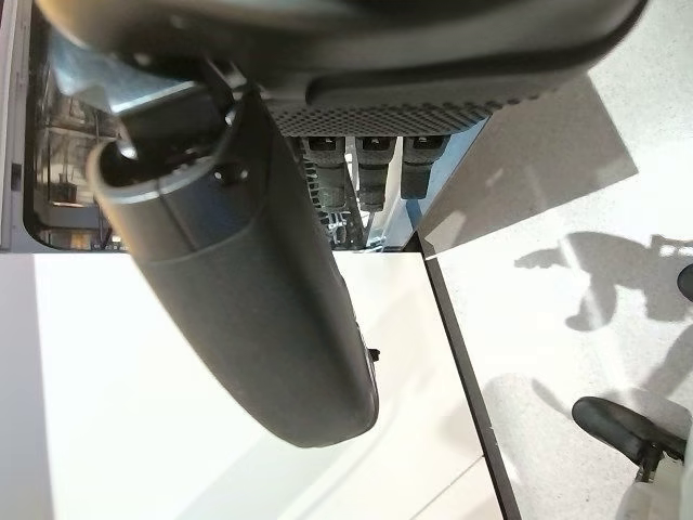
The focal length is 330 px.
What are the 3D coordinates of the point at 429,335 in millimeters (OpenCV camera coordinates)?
(185, 140, 720)

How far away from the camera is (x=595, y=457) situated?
2.013 ft

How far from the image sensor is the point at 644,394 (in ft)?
1.871

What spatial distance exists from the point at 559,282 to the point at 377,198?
63.6 cm

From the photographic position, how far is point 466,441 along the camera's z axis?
0.664 m

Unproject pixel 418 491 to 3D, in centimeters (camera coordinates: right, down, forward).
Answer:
(12.2, 36.4, 54.4)

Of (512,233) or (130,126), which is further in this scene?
(512,233)

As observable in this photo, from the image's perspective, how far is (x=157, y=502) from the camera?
332 millimetres

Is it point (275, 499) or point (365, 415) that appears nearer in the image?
point (365, 415)

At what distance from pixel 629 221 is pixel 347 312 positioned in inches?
28.85

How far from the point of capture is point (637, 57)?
59.5 centimetres

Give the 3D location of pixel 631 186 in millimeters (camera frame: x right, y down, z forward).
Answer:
(519, -154, 590)

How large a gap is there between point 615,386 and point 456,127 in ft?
2.409

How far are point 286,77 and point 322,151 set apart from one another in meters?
0.074

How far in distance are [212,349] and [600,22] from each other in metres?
0.084

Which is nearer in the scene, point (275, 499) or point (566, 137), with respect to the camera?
point (275, 499)

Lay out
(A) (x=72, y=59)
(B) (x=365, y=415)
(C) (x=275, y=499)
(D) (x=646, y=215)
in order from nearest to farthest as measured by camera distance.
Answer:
(A) (x=72, y=59) → (B) (x=365, y=415) → (C) (x=275, y=499) → (D) (x=646, y=215)

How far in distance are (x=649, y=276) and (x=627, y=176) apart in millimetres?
186

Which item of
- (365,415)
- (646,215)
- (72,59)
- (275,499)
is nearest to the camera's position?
(72,59)

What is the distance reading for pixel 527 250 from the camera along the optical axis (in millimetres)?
697

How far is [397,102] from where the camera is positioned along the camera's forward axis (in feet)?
0.220

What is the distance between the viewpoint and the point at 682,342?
0.542 metres

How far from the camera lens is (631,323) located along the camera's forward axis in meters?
0.583
